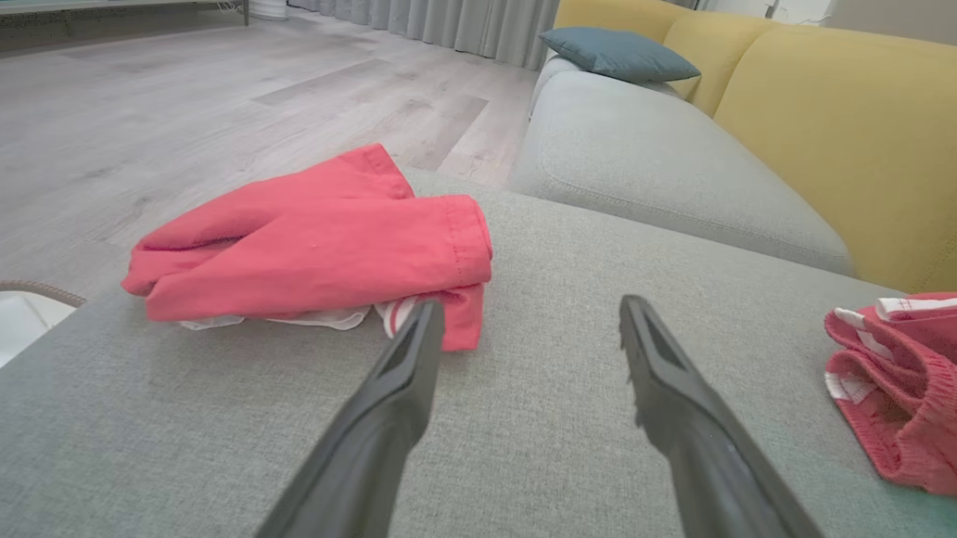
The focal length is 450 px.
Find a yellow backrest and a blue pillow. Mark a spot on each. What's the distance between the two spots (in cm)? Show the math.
Yellow backrest: at (909, 131), depth ≈ 72.6 cm
Blue pillow: at (617, 56), depth ≈ 161.9 cm
Gap in the image plane ≈ 62.9 cm
Depth gap = 161.9 - 72.6 = 89.3 cm
Straight-line distance = sqrt(gap in the image plane^2 + depth gap^2) = sqrt(62.9^2 + 89.3^2) = 109.2 cm
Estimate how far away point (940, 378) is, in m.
0.23
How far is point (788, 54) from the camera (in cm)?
120.9
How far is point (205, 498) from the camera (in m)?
0.18
